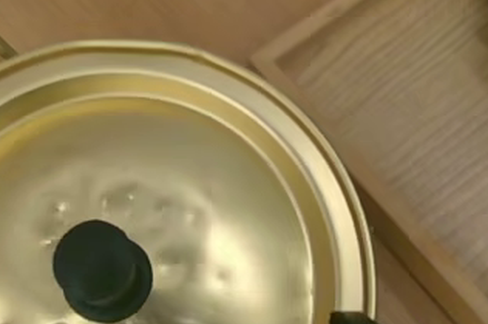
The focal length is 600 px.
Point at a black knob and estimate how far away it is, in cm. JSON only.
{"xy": [104, 270], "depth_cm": 16.5}
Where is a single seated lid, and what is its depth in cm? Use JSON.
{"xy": [181, 205], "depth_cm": 19.7}
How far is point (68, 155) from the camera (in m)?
0.202
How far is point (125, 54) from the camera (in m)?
0.210
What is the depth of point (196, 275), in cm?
18.9
